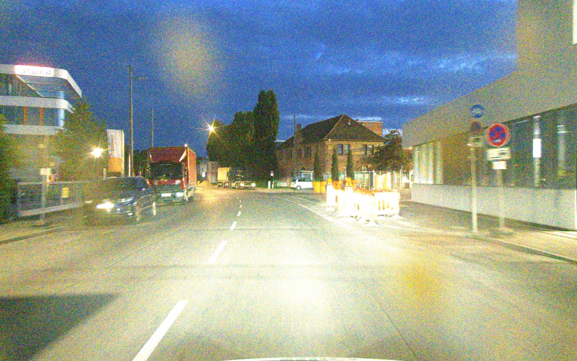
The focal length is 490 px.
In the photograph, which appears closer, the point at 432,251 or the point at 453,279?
the point at 453,279

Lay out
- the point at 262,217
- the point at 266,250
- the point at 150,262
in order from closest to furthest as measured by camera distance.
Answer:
the point at 150,262 < the point at 266,250 < the point at 262,217

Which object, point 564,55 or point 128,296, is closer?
point 128,296

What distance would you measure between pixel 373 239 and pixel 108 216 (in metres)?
10.1

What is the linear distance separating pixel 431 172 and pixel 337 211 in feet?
24.6

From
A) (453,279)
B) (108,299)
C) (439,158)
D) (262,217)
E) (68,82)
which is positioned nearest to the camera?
(108,299)

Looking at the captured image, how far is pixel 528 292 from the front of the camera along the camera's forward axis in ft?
22.5

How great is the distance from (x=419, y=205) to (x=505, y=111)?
32.0ft

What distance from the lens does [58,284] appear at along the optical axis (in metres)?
7.46

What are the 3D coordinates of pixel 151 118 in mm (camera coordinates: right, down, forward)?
(-19596, -7827, 67206)

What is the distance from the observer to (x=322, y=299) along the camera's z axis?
20.9ft

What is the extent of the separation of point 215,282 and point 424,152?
78.3 feet

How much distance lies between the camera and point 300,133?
260ft

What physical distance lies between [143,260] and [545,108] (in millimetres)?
13008

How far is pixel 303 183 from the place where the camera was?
64.9 m

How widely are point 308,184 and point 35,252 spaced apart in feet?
178

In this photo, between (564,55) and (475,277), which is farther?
(564,55)

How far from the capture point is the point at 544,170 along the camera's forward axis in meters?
16.1

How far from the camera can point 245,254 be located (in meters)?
9.93

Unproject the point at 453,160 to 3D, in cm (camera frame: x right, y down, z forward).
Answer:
(796, -81, 2410)

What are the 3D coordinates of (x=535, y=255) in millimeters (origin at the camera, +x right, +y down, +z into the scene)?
(5070, 1545, 10156)

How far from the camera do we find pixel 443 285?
7.32m

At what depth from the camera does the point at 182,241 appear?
12273mm
